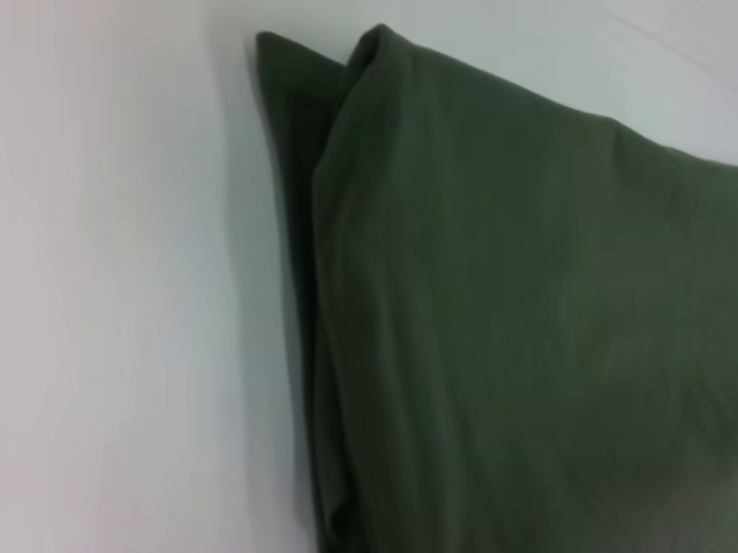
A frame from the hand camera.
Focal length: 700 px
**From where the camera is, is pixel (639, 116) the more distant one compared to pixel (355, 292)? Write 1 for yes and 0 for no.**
1

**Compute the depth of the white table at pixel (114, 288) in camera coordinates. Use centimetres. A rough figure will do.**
Close to 20 cm.

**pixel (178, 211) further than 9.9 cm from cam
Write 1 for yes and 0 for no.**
1

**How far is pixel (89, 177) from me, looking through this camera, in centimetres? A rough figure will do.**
About 20 cm from the camera.

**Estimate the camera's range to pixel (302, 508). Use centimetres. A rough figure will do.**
Its depth is about 21 cm.

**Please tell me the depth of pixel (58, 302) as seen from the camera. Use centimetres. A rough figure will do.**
The depth is 19 cm.

